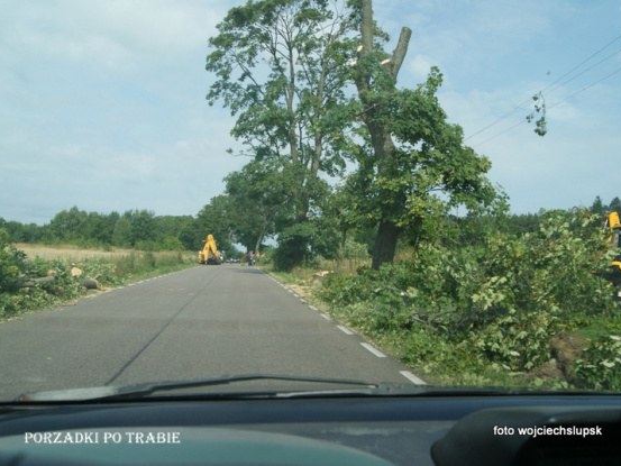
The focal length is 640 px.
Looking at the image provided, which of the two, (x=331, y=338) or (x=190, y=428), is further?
(x=331, y=338)

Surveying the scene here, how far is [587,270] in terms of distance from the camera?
33.0 feet

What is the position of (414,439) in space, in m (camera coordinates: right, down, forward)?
(0.38, 0.76, 2.33)

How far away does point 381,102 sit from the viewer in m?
18.4

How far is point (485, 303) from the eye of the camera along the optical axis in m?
9.43

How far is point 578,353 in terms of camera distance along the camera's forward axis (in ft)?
28.1

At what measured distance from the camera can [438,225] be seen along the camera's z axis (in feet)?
55.5

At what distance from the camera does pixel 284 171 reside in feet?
134

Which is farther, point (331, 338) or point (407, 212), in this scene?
point (407, 212)

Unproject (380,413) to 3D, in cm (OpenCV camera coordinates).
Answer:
(28, 72, 253)

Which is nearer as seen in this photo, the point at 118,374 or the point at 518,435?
the point at 518,435

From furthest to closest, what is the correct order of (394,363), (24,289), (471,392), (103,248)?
1. (103,248)
2. (24,289)
3. (394,363)
4. (471,392)

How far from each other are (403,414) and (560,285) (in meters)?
8.09

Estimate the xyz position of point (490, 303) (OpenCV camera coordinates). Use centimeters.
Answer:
(263, 104, 934)

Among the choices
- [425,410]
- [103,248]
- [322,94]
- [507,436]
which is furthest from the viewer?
[103,248]

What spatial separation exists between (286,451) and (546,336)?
7484mm

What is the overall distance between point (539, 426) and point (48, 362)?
7.35m

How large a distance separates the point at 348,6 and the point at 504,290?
2793 centimetres

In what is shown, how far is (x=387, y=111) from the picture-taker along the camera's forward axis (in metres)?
18.2

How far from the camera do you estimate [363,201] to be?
19.1m

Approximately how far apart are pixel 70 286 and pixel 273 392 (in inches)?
680

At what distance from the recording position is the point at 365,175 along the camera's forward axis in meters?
19.6

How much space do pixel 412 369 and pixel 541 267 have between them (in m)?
2.84
